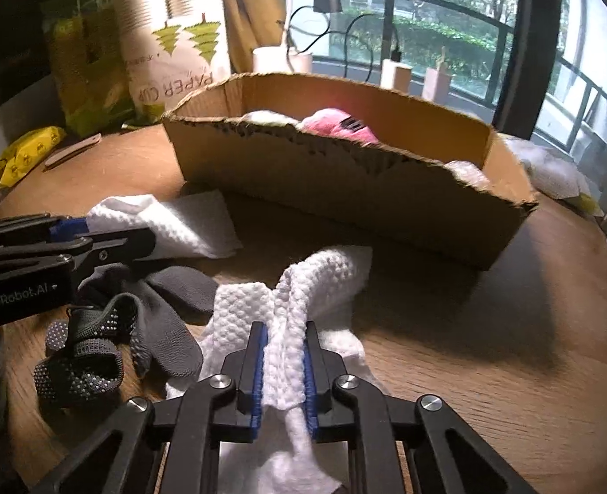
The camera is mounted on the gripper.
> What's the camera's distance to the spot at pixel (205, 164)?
About 192 mm from the camera.
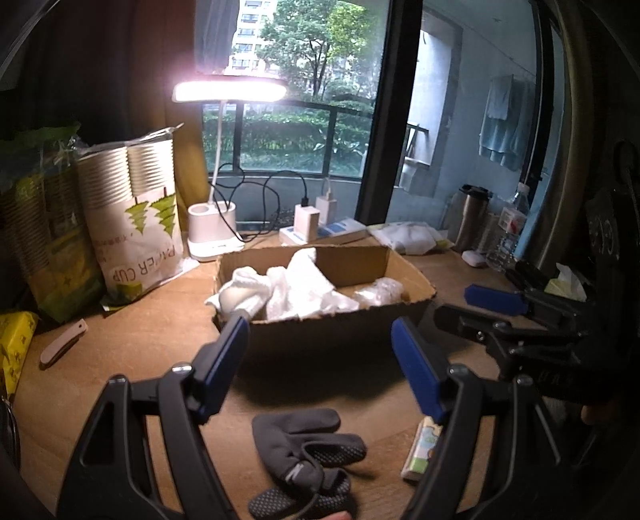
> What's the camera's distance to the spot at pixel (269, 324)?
About 217 mm from the camera.
